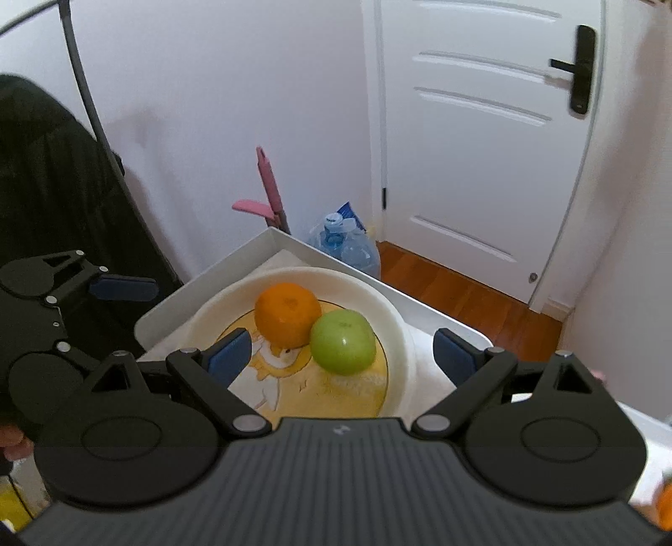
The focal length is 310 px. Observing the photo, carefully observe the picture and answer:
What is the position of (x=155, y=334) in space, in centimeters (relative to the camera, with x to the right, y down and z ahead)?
(-18.8, 7.9, 27.2)

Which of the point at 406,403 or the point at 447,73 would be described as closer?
the point at 406,403

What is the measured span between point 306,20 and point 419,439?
1.028 metres

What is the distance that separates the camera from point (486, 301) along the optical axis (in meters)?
1.226

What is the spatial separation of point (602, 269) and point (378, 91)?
1.053 meters

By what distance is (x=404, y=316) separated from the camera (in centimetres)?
27.9

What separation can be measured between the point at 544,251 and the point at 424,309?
101.5 cm

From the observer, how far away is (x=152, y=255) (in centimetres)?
56.8

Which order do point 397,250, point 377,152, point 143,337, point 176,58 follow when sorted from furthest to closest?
point 397,250
point 377,152
point 176,58
point 143,337

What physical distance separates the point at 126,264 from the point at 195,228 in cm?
29.1

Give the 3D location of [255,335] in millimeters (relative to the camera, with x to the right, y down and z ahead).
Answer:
(-80, 74, 284)

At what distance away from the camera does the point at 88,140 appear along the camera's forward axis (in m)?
0.408

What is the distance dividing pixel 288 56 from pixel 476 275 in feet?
3.731

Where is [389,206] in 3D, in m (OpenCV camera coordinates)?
(0.223, -0.234, 1.408)

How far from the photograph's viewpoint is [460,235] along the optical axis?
124.1cm

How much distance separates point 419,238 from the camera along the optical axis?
4.607ft

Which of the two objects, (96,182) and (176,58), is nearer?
(96,182)

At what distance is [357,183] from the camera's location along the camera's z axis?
1298mm

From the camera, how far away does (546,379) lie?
67 millimetres

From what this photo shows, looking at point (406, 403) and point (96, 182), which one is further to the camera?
point (96, 182)

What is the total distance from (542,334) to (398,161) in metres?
0.941

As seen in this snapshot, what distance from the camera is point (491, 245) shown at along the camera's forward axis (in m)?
1.159

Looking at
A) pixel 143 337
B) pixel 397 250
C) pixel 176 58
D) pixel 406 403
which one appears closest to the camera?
pixel 406 403
